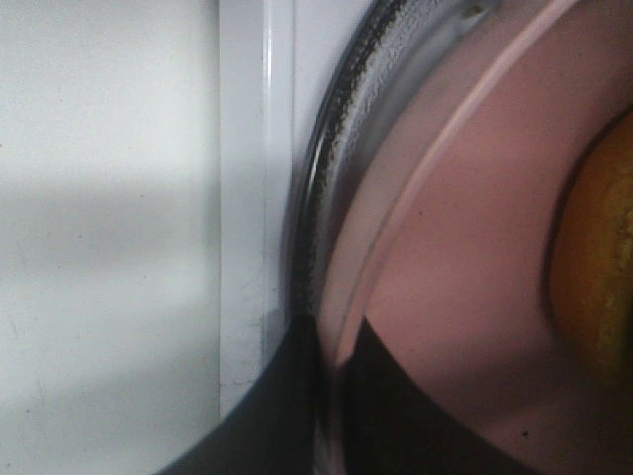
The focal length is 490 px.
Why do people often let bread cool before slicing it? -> Cooling lets the inside set, so the bread slices cleanly instead of turning gummy.
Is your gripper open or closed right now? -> Closed on the dish's rim
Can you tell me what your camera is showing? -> A close-up of my dark gripper fingers at the rim of a pink dish holding a rounded orange-brown item, with a curved dark shiny edge and a white surface to the left.
camera to the burger near (597,263) distance pls
Use centimetres. -> about 11.9 cm
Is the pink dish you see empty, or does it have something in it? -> It has something in it
What's the distance from my viewpoint to point (369,454) (centimetres)? -> about 6.7 cm
camera to point (572,358) distance pls
Use centimetres. -> about 14.1 cm
Which is at a greater distance from the camera, point (83,440) or the pink plate near (465,247)? -> point (83,440)
